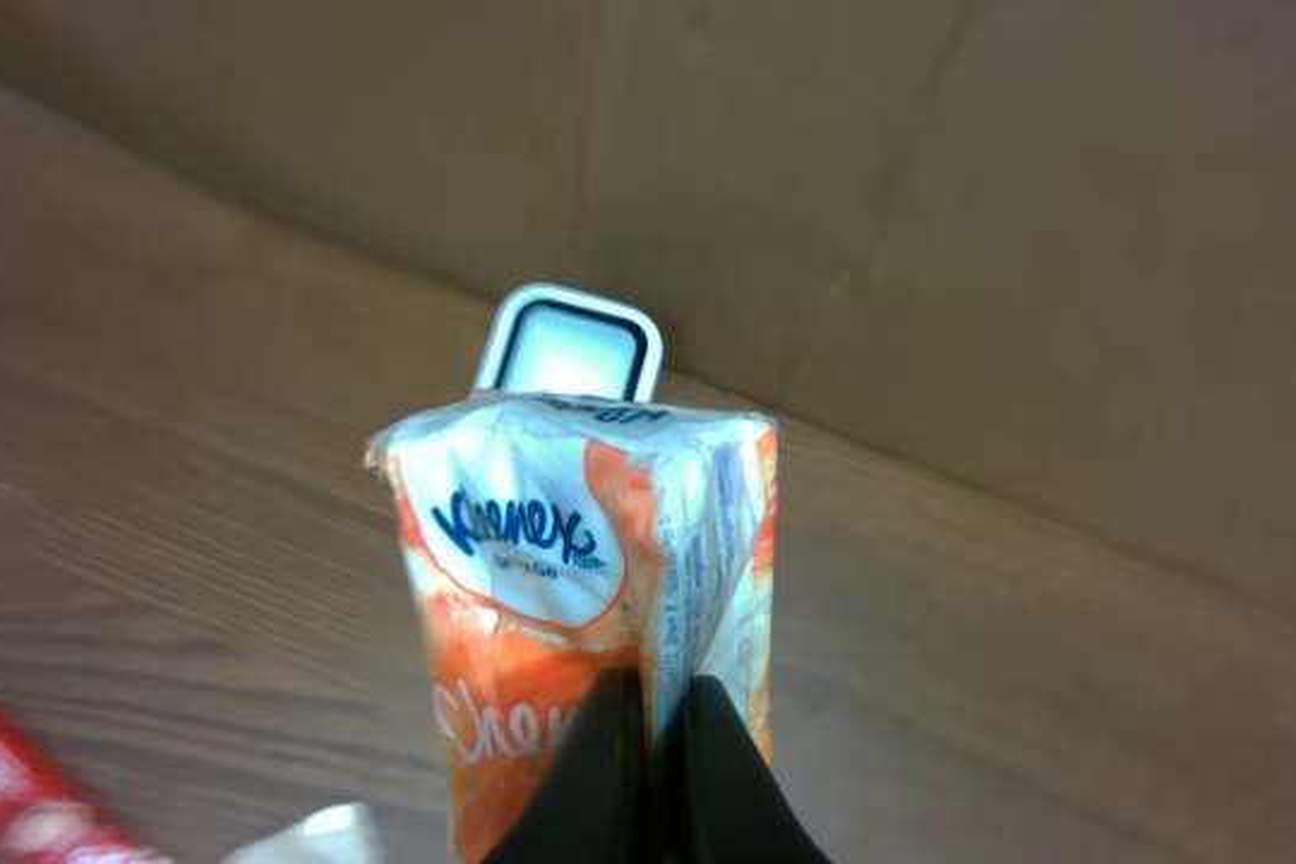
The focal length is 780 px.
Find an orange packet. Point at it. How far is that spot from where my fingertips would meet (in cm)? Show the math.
Where the fingertips would meet: pixel (668, 714), depth ≈ 9.5 cm
Orange packet: pixel (589, 505), depth ≈ 9.1 cm
Forward = object depth − fingertip depth = 9.1 − 9.5 = -0.4 cm
Right of the fingertips ≈ -0.9 cm
Down from the fingertips ≈ -2.6 cm
Distance = √(forward² + right² + down²) = √((-0.4)² + (-0.9)² + (-2.6)²) = 2.8 cm
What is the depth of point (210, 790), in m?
0.357
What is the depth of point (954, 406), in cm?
46.1
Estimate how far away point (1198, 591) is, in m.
0.486
